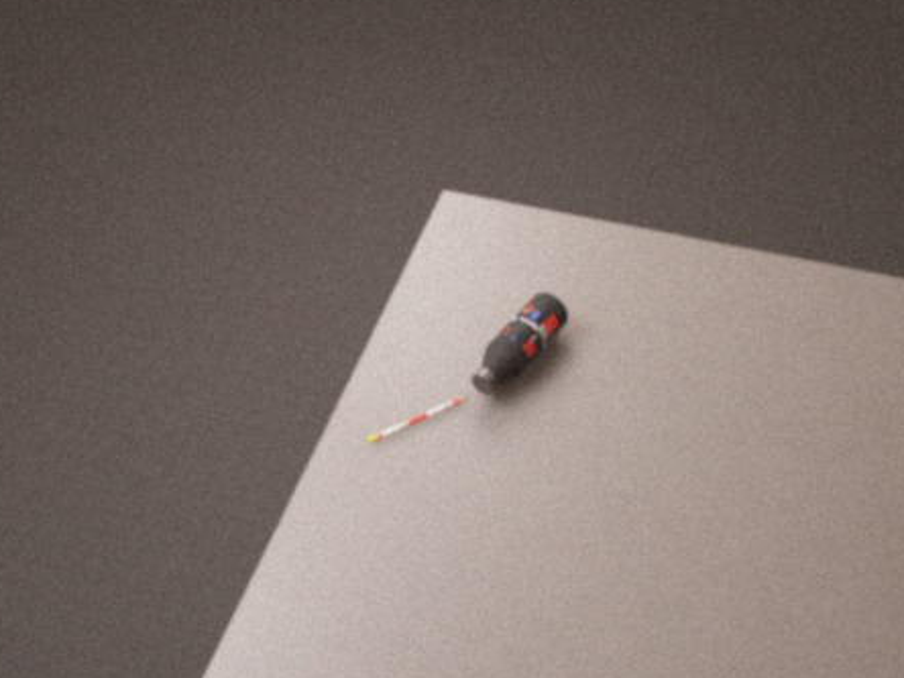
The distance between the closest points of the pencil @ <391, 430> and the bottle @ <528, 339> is 1.3 centimeters.
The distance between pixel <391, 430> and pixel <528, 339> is 19.5 centimeters.
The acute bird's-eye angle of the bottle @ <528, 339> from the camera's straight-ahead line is 35°.
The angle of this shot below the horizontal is 46°.
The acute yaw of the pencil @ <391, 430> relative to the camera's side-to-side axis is 30°.
